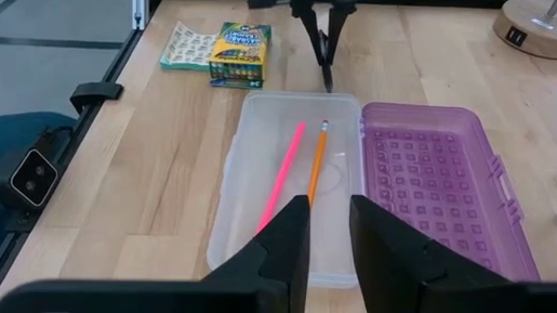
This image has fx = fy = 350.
Prompt: depth of the orange pencil at (326,124)
Tell me briefly.
Response: About 41.9 cm.

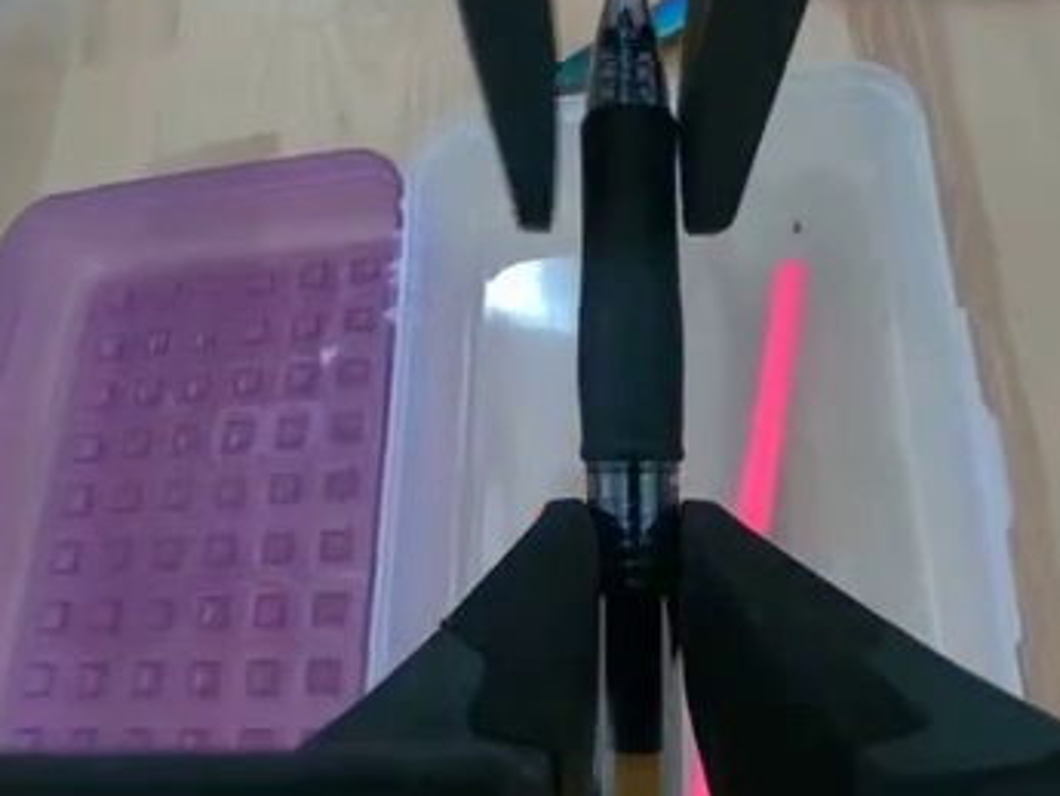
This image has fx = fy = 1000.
Prompt: depth of the black grip at (634,305)
Tell me briefly.
Response: About 10.1 cm.

